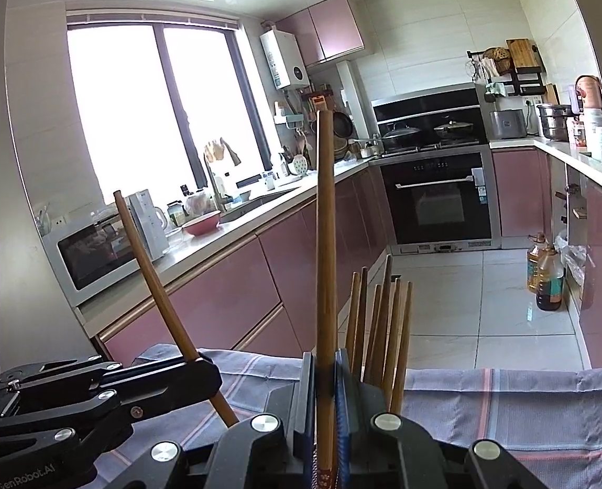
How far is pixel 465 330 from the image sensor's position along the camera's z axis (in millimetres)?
1412

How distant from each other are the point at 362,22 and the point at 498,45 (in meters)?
1.165

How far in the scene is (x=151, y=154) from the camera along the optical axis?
1626 millimetres

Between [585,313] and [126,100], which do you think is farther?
[126,100]

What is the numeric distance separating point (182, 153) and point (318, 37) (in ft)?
5.197

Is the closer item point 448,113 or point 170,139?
point 170,139

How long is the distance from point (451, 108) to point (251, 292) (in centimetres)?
213.5

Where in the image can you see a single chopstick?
(325, 245)

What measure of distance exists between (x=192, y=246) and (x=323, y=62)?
2161mm

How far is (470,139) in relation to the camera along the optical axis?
2.027 m

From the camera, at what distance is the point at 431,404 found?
11.10 inches

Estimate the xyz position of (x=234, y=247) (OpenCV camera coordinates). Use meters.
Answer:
(-0.241, 0.008, 1.152)

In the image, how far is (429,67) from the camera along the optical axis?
7.425ft

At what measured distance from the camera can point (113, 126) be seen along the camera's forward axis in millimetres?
1406

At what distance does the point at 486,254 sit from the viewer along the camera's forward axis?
204.6 cm

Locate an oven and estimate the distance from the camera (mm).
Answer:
(435,198), 2183 mm

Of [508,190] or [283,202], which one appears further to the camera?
[508,190]

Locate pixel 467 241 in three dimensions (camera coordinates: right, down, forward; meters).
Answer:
(1.234, -0.046, 2.178)

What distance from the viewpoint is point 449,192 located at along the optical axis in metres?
2.112
